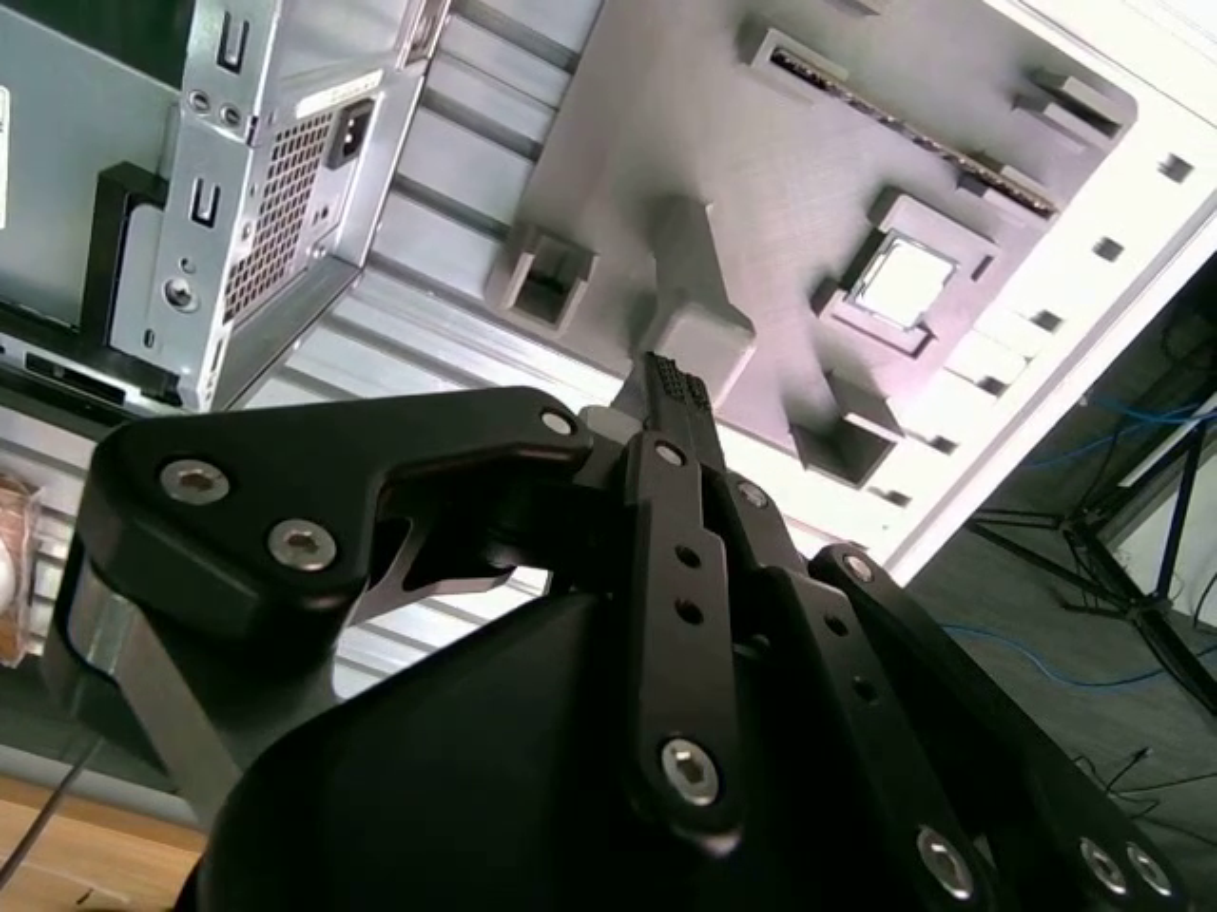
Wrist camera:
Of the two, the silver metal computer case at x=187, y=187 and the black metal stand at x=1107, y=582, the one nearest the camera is the silver metal computer case.
